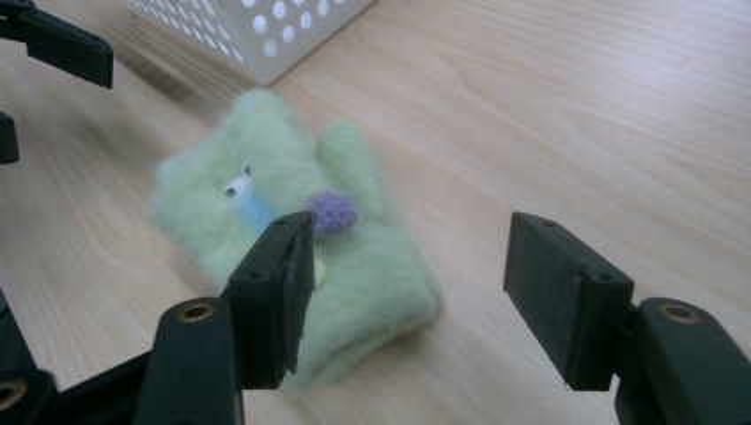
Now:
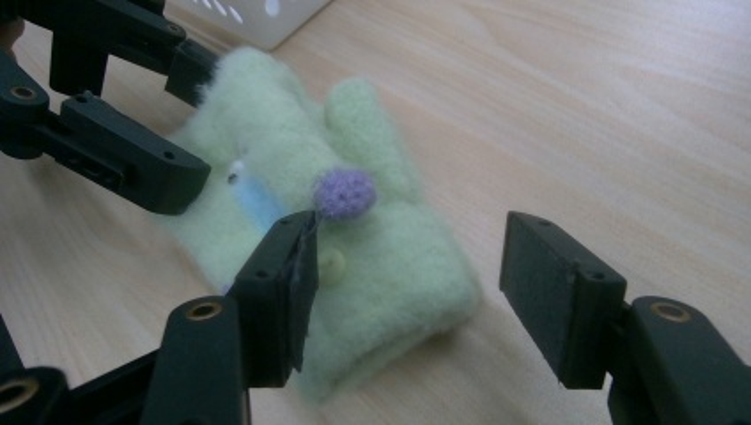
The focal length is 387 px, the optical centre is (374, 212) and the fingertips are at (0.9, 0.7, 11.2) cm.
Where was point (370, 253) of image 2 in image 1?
[347, 264]
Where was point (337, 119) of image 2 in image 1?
[326, 154]
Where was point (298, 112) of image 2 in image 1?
[301, 144]
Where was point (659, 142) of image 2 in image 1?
[596, 175]
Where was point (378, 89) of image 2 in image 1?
[361, 125]
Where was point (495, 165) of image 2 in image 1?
[459, 192]
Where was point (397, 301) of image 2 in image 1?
[368, 305]
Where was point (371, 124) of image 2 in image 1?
[354, 159]
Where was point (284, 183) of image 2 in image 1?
[283, 198]
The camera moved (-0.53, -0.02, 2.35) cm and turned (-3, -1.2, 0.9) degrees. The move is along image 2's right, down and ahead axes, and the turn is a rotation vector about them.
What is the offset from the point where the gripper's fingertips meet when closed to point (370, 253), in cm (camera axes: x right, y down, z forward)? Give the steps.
Match in image 1: (347, 264)
Lens distortion: small
Without the rotation = (347, 264) rotated by (3, 1.2, -0.9) degrees = (356, 244)
Disparity in x = 356 - 370 = -14 px
Pixels from centre = 356 - 374 = -18 px
Depth = (focal length × move right - pixels from centre × move ahead) / disparity = (387 × (-0.53) - (-18) × 2.35) / (-14) = (-205.11 - (-42.3)) / (-14) = -162.81 / (-14) = 11.6 cm
Right of the camera = (x - centre x) × depth / focal length = (370 - 374) × 11.6 / 387 = -0.1 cm
Down from the camera = (y - centre y) × depth / focal length = (253 - 212) × 11.6 / 387 = 1.2 cm
Offset = (right, down, depth) - fingertips = (-0.1, 1.2, 11.6) - (0.9, 0.7, 11.2) = (-1.0, 0.5, 0.4) cm
Between the fingers? yes
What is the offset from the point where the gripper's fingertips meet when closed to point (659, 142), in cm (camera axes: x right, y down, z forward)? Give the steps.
Match in image 1: (596, 175)
Lens distortion: small
Without the rotation = (596, 175) rotated by (3, 1.2, -0.9) degrees = (608, 150)
Disparity in x = 608 - 659 = -51 px
Pixels from centre = 608 - 374 = 234 px
Depth = (focal length × move right - pixels from centre × move ahead) / disparity = (387 × (-0.53) - 234 × 2.35) / (-51) = (-205.11 - 549.9) / (-51) = -755.01 / (-51) = 14.8 cm
Right of the camera = (x - centre x) × depth / focal length = (659 - 374) × 14.8 / 387 = 10.9 cm
Down from the camera = (y - centre y) × depth / focal length = (142 - 212) × 14.8 / 387 = -2.7 cm
Offset = (right, down, depth) - fingertips = (10.9, -2.7, 14.8) - (0.9, 0.7, 11.2) = (10.0, -3.4, 3.6) cm
Between the fingers? no
